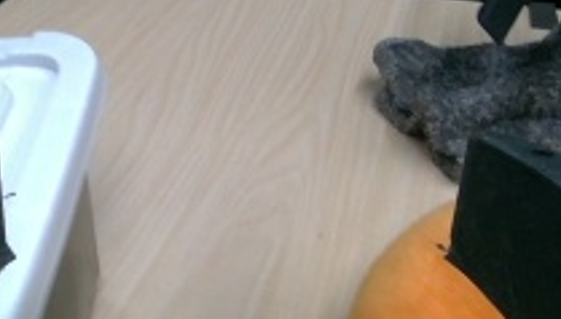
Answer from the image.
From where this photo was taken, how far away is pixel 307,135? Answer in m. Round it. Approx. 0.42 metres.
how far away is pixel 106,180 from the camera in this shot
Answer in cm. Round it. Approx. 38 centimetres.
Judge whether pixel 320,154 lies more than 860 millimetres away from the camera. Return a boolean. False
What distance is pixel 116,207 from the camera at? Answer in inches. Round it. Approx. 14 inches.
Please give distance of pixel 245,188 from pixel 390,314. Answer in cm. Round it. Approx. 18 centimetres.
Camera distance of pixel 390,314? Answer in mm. Approx. 215 millimetres.
